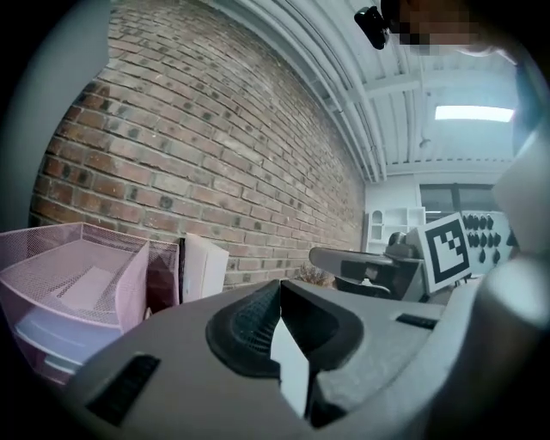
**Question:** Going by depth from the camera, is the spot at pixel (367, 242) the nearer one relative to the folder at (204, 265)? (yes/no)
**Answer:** no

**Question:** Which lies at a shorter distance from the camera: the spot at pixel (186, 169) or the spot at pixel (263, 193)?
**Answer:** spot at pixel (186, 169)

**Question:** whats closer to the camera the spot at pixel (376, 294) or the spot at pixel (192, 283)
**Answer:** spot at pixel (376, 294)

